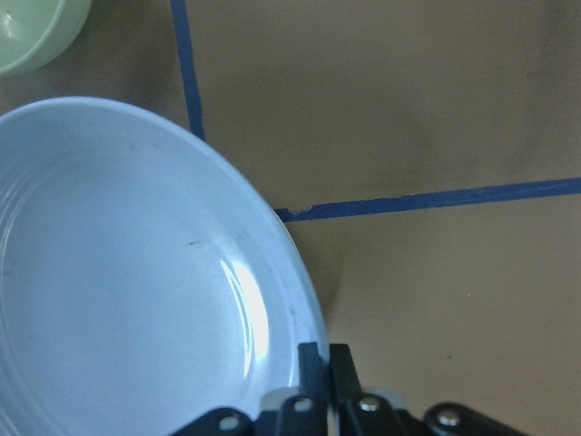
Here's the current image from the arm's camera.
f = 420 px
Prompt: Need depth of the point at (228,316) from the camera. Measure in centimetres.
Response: 19.5cm.

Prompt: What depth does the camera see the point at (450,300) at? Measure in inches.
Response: 10.9in.

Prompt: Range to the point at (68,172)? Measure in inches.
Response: 7.3in.

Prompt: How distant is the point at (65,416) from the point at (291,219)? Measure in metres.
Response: 0.166m.

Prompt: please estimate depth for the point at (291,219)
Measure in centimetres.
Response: 28.2cm.

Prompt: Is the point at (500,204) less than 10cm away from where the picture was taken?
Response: Nope.

